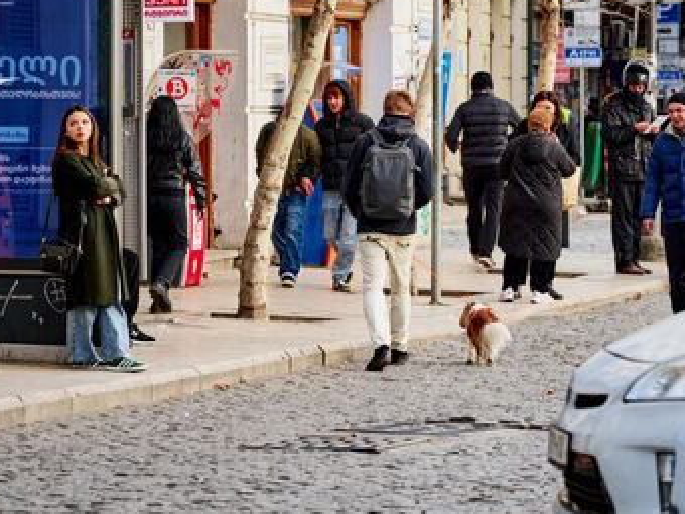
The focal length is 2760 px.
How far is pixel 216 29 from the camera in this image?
2952 cm

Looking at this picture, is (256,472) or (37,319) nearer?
(256,472)

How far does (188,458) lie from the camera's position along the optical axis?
13.2 metres

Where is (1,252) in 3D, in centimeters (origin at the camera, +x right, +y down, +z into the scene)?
(-216, -3, 1746)

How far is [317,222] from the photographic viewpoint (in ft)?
90.4

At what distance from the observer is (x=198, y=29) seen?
2939 cm

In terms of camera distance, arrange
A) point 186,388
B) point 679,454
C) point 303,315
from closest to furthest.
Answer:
point 679,454 → point 186,388 → point 303,315

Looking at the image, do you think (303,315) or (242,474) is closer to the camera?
(242,474)

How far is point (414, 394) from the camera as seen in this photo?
16.5m

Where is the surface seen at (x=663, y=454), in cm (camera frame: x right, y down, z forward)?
(104, 64, 893)

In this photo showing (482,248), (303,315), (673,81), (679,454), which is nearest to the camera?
(679,454)

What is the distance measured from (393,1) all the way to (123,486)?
75.0ft

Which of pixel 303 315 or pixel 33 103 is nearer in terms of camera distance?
pixel 33 103

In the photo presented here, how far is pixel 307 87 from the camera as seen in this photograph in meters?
21.4

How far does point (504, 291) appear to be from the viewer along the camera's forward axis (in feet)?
77.9

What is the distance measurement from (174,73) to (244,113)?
4536mm

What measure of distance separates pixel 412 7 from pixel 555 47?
2.97 m

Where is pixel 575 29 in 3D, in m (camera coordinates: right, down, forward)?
(2.95, -2.88, 34.85)

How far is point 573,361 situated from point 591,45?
54.0 ft

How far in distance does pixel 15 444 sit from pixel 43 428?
79 cm

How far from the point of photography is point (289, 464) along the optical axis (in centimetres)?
1293

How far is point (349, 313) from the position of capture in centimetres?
2202

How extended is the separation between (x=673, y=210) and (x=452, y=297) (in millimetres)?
6853
